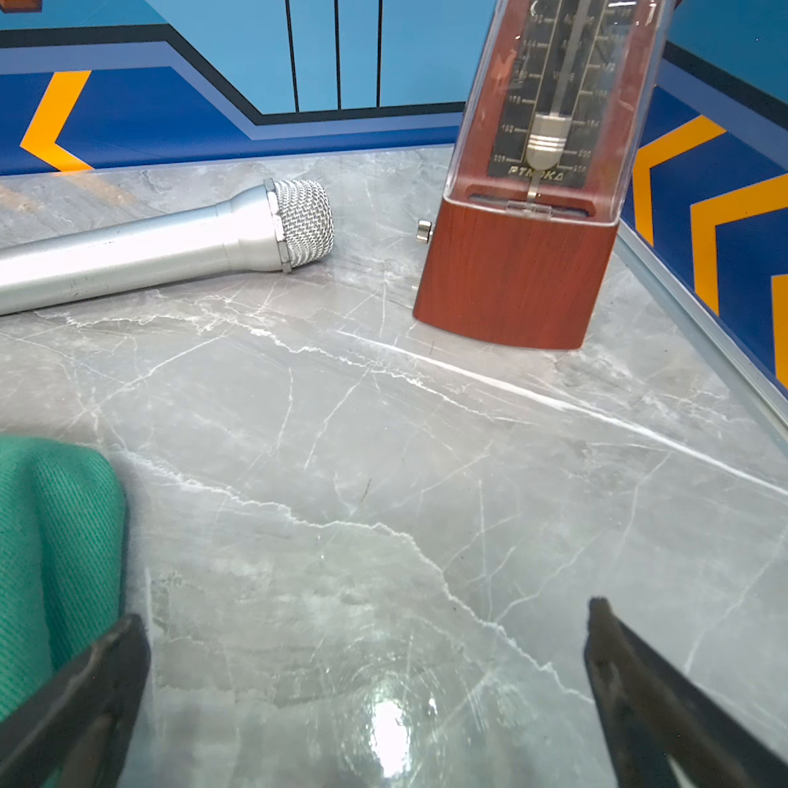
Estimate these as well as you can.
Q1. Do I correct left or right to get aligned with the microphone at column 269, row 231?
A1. My answer: left.

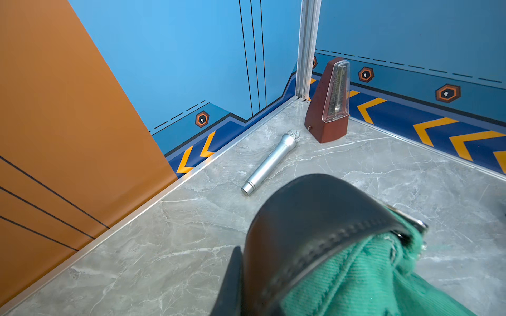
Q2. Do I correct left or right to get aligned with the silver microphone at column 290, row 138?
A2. My answer: right.

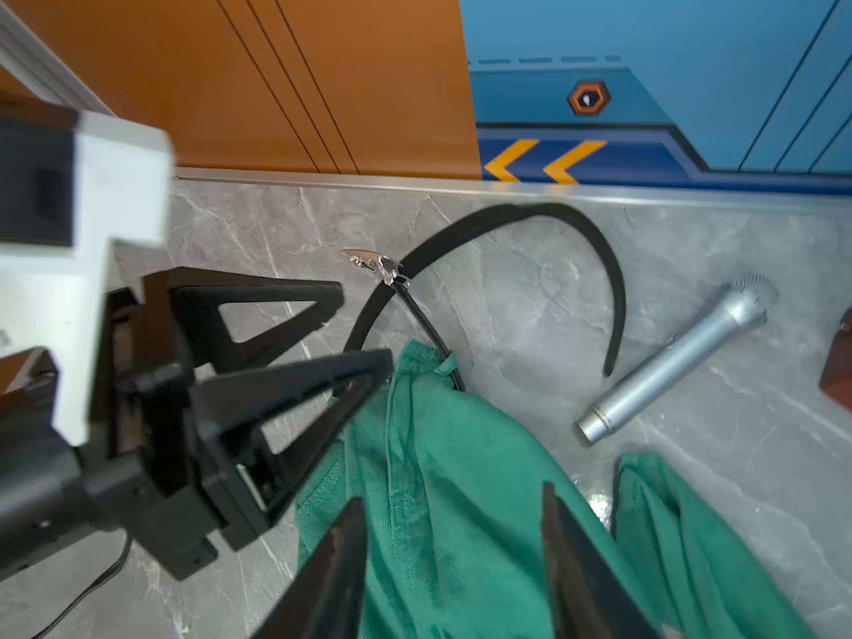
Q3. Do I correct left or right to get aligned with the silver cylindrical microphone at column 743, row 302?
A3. My answer: right.

